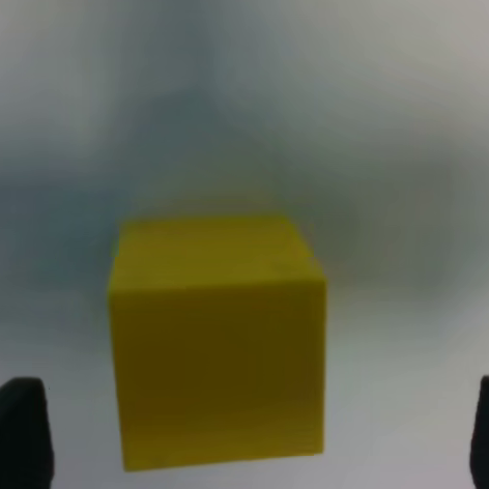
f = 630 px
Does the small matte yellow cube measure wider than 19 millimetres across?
yes
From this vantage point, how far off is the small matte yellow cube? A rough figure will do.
approx. 118 millimetres
